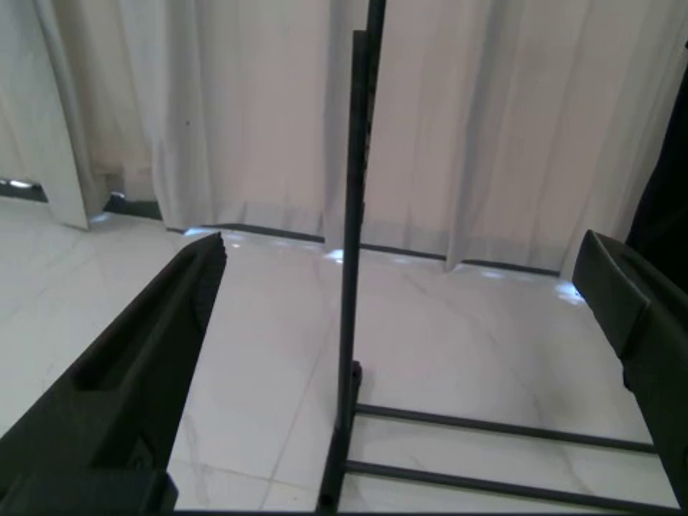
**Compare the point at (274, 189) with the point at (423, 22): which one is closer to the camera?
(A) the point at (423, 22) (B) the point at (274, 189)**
A

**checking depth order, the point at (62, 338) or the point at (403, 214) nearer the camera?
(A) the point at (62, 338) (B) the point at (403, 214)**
A

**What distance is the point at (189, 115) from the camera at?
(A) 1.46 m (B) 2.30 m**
A

